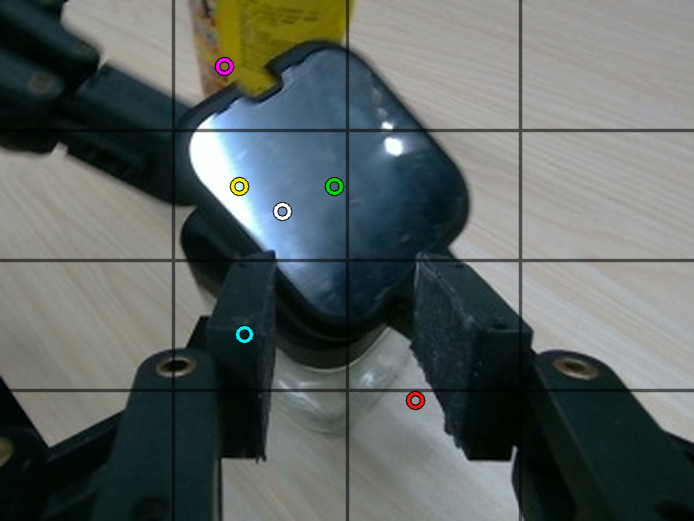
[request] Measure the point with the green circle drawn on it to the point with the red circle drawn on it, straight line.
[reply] The 3D distance between the point with the green circle drawn on it and the point with the red circle drawn on it comes to 11.6 centimetres.
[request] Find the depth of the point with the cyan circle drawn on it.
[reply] The camera sees the point with the cyan circle drawn on it at a depth of 7.1 centimetres.
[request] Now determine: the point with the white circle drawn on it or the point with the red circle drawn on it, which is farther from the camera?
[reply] Of the point with the white circle drawn on it and the point with the red circle drawn on it, the one with the larger depth is the point with the red circle drawn on it.
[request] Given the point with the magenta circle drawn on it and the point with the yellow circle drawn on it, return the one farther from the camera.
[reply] When the point with the magenta circle drawn on it and the point with the yellow circle drawn on it are compared by camera distance, the farther is the point with the magenta circle drawn on it.
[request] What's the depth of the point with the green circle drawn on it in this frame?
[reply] The distance from the camera to the point with the green circle drawn on it is 12.9 centimetres.
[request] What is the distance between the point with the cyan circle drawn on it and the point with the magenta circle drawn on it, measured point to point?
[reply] Between the point with the cyan circle drawn on it and the point with the magenta circle drawn on it, the distance is 23.4 centimetres.
